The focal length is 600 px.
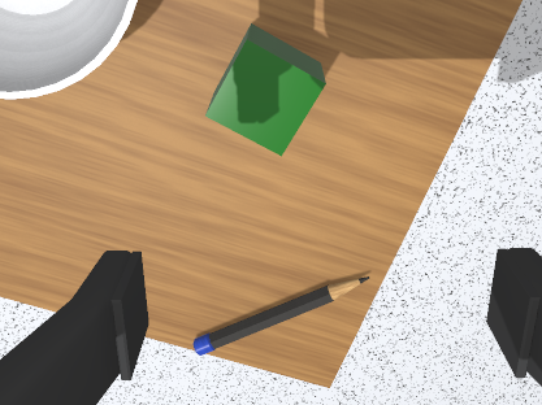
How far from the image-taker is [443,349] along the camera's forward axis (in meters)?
0.336

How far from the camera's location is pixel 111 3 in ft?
0.780

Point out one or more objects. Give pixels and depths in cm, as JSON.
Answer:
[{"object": "pencil", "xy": [273, 316], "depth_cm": 31.7}, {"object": "block", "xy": [267, 90], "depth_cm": 23.5}]

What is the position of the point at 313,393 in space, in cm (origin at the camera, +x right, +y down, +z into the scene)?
(2.5, 11.0, 35.2)

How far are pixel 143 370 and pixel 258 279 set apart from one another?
9.0 centimetres

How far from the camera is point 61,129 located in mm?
282

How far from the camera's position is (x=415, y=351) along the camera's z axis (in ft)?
1.106

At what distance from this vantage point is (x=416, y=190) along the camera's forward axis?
0.293 m

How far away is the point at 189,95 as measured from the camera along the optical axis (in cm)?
27.3

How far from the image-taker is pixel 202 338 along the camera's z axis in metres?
0.328

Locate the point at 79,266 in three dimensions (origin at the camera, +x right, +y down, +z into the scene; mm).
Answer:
(-100, 33, 316)

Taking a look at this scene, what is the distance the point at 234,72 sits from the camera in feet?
0.761
